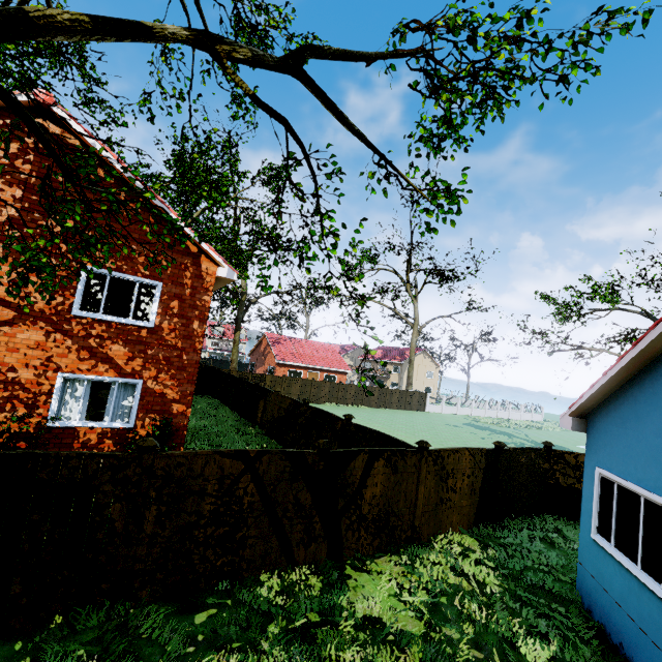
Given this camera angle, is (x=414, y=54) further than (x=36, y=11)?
Yes

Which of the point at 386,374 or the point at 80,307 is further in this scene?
the point at 386,374

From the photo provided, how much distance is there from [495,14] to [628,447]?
724 cm

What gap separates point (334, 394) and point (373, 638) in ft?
96.7

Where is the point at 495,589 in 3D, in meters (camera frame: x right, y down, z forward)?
(3.49, 5.46, 7.00)

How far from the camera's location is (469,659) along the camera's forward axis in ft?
17.0

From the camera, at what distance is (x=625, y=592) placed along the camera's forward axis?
18.6ft

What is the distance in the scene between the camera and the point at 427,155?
647 cm

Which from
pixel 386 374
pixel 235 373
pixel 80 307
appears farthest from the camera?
pixel 386 374

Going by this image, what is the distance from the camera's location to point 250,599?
5562 mm

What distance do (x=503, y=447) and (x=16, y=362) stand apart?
45.1 ft

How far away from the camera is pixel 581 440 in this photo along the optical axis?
38469 mm

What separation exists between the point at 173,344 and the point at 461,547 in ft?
32.7

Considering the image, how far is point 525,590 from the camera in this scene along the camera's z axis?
711 centimetres

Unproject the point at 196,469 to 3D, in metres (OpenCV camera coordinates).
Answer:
(-2.30, 2.35, 5.63)

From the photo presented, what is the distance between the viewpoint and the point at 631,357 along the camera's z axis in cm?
578

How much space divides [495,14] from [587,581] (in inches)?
395

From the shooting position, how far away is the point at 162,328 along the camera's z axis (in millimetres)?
10227

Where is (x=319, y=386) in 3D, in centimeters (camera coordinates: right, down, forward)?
(-121, 565, 3378)

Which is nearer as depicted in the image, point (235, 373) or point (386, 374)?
point (235, 373)

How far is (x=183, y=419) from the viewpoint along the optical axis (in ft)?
34.5

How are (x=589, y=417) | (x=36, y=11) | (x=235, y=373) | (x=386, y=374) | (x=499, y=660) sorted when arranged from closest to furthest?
1. (x=36, y=11)
2. (x=499, y=660)
3. (x=589, y=417)
4. (x=235, y=373)
5. (x=386, y=374)

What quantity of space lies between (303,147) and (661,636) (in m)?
8.58
